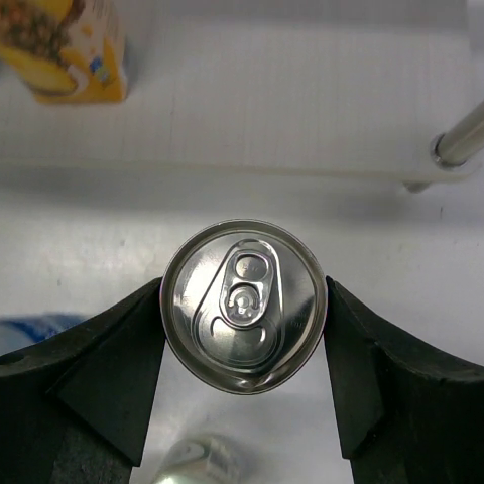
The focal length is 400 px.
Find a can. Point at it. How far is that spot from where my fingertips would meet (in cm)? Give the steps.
Where the fingertips would meet: pixel (245, 289), depth: about 14.9 cm
Can: pixel (243, 296), depth: about 13.1 cm
Ahead = object depth - fingertip depth = 13.1 - 14.9 = -1.8 cm
Right of the fingertips: about 0.0 cm
Down from the fingertips: about 0.0 cm
Distance = sqrt(ahead^2 + right^2 + down^2) = sqrt((-1.8)^2 + 0.0^2 + 0.0^2) = 1.8 cm
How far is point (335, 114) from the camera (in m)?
0.308
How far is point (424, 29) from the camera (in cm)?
32.3
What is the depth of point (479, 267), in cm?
35.5
